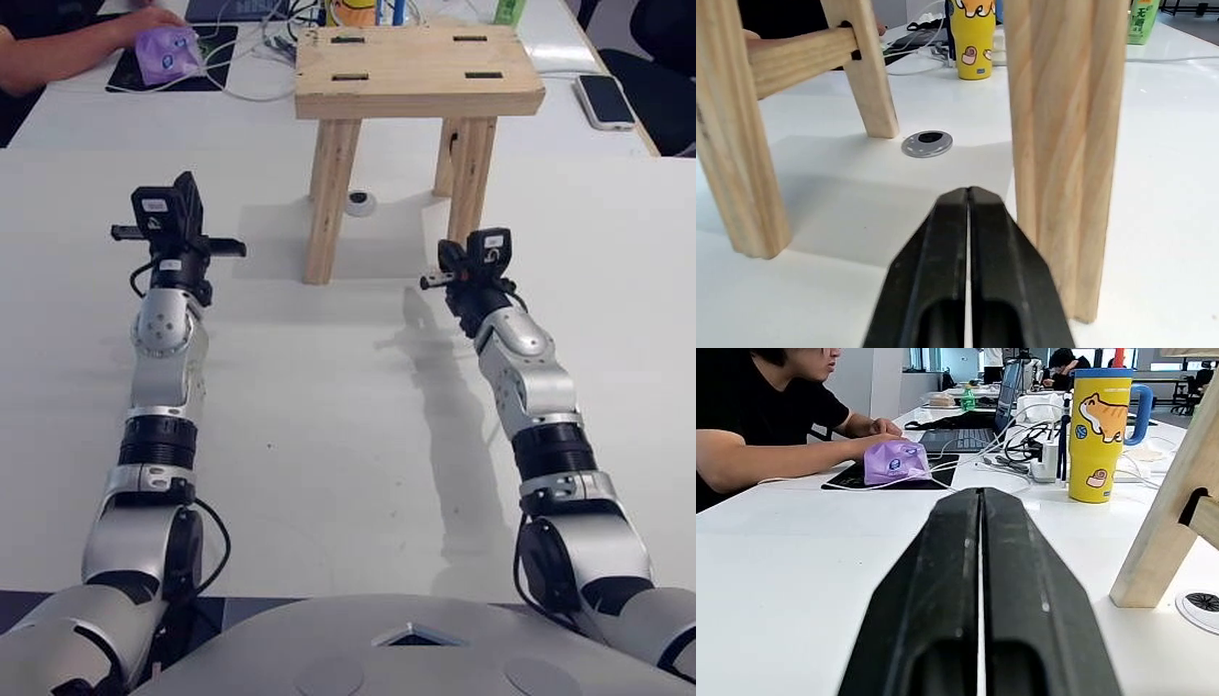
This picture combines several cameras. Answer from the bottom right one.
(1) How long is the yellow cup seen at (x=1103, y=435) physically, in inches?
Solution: It's about 8.1 in long.
